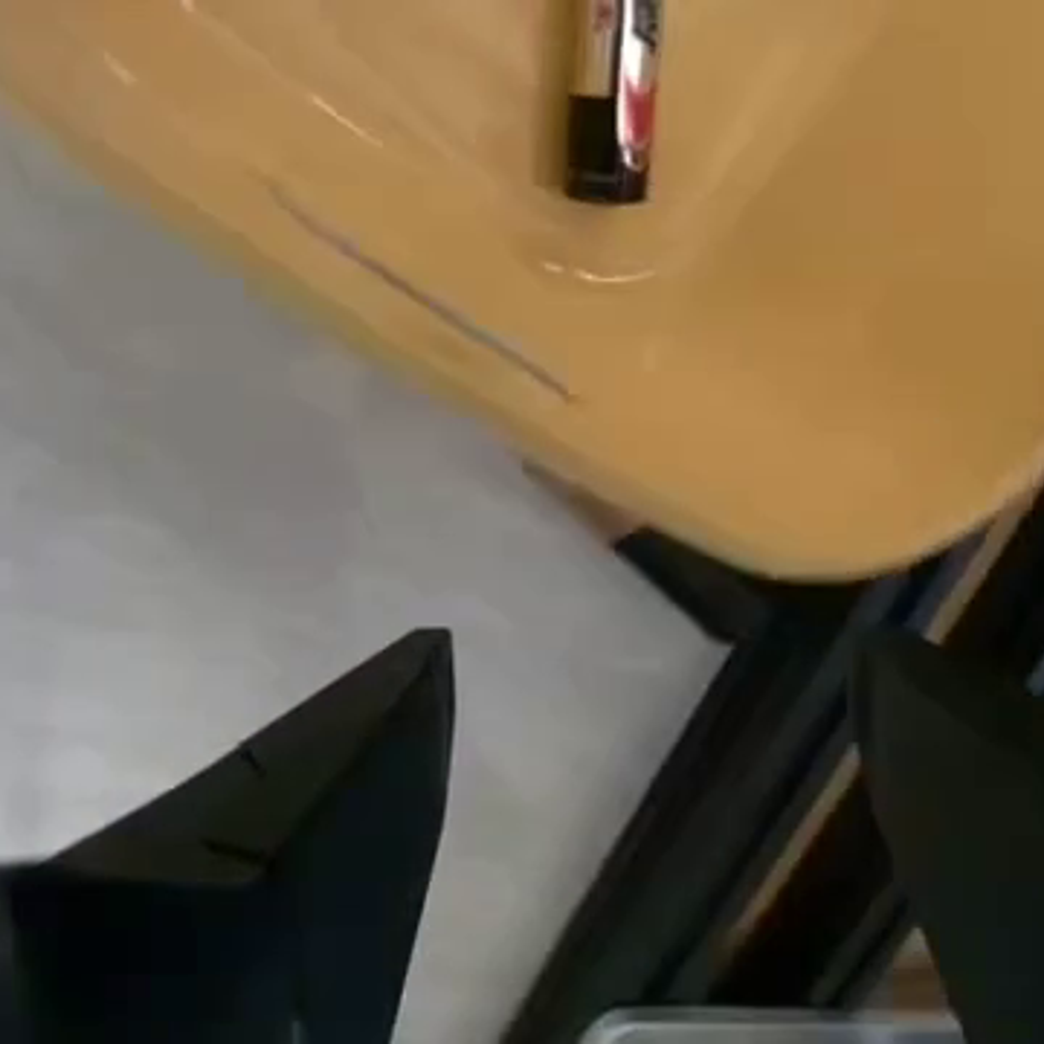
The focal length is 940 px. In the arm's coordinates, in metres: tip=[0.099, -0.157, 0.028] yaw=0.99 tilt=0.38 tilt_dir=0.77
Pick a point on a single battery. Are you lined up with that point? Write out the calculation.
Single battery: at (616, 100)
Spot straight below the gripper: (520, 517)
Gap right in the picture ~ 0.009 m
Gap up in the picture ~ 0.061 m
Picture right, in the arm's axes = (cos(yaw), sin(yaw)) = (cos(0.99), sin(0.99)) = (0.549, 0.836)
Picture up, in the arm's axes = (-sin(yaw), cos(yaw)) = (-0.836, 0.549)
Move = gap right * picture right + gap up * picture up = 0.009 * (0.549, 0.836) + 0.061 * (-0.836, 0.549) = (-0.046, 0.041) m
Goal = tip + move = (0.099, -0.157) + (-0.046, 0.041) = (0.053, -0.116) m
Distance to move = sqrt((-0.046)**2 + 0.041**2) = 0.062 m
Lined up (within 0.02 m)? 0.062 >= 0.02, so no
